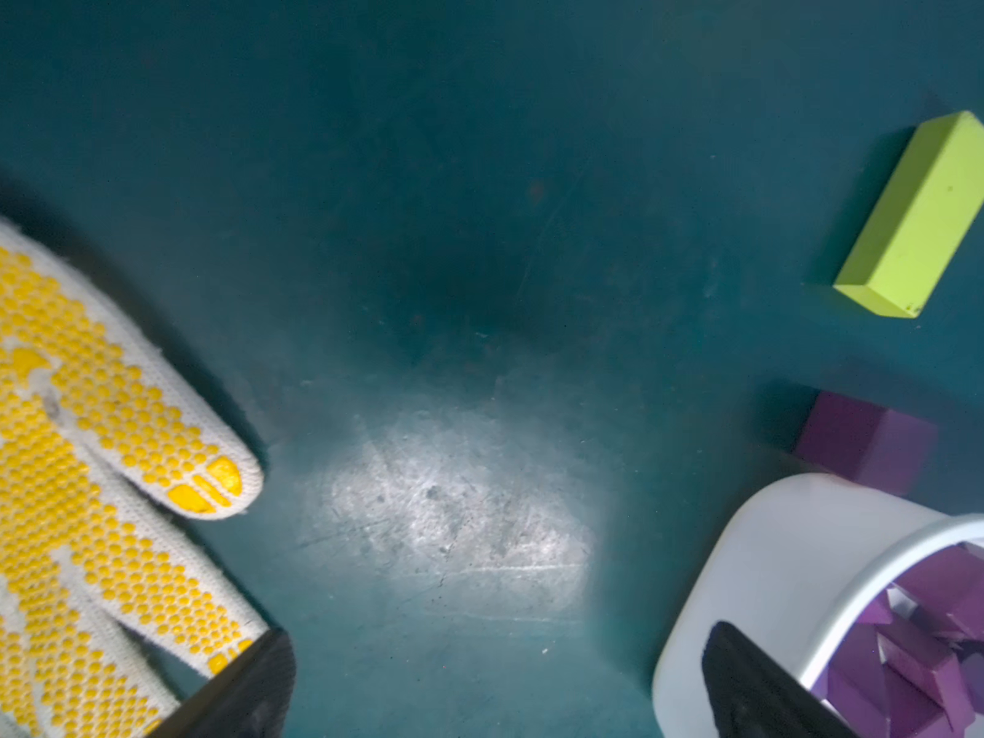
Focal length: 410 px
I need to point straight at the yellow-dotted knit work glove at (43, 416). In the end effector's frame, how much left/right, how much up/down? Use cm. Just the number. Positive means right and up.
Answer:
(-13.5, 2.9)
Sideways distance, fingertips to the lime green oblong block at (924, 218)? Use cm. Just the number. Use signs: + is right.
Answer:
15.3
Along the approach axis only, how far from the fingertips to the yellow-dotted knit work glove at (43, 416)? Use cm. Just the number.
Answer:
4.5
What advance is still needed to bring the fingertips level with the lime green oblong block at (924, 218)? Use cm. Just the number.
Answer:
9.8
